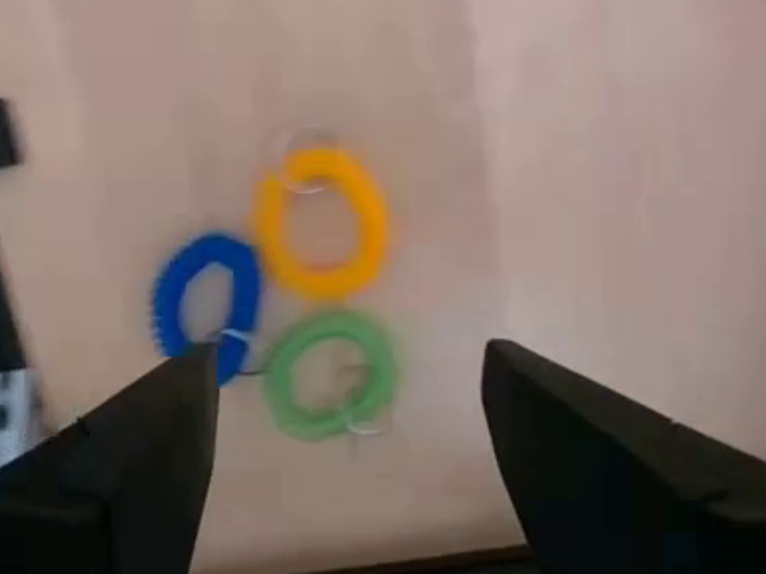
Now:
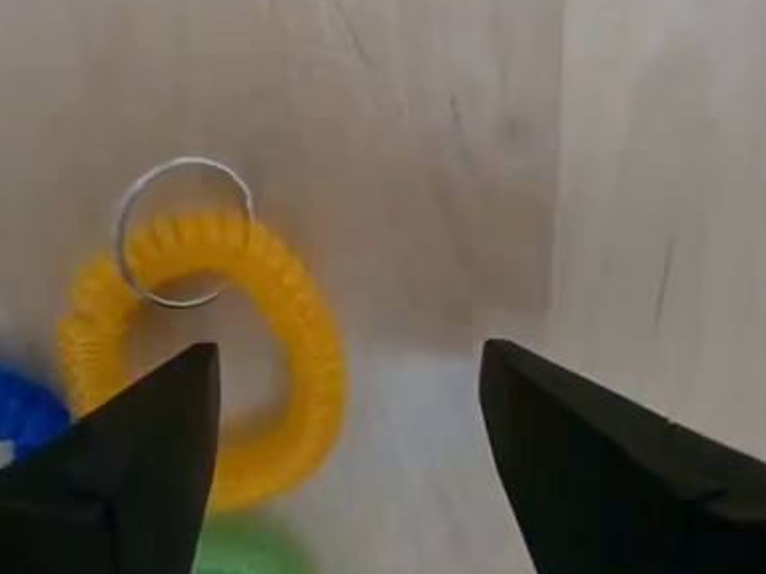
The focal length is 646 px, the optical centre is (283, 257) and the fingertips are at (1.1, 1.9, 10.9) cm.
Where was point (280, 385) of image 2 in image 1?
[360, 238]
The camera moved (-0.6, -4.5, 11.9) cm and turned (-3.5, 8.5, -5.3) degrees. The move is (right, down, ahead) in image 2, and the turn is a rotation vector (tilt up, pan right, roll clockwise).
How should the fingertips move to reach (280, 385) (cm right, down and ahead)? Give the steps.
Same point in image 1: (360, 238)
Lens distortion: small
With the camera's turn undone = (360, 238) rotated by (3.5, -8.5, 5.3) degrees = (267, 201)
Disparity in y = 201 − 385 = -184 px
Pixels from centre = 201 − 257 = -56 px
Depth = (focal length × move down − pixels from centre × move ahead) / disparity = (646 × (-4.5) − (-56) × 11.9) / (-184) = (-2907 − (-666.4)) / (-184) = -2240.6 / (-184) = 12.2 cm
Right of the camera = (x − centre x) × depth / focal length = (280 − 283) × 12.2 / 646 = -0.1 cm
Down from the camera = (y − centre y) × depth / focal length = (385 − 257) × 12.2 / 646 = 2.4 cm
Offset = (right, down, depth) − fingertips = (-0.1, 2.4, 12.2) − (1.1, 1.9, 10.9) = (-1.2, 0.5, 1.3) cm
Between the fingers? maybe
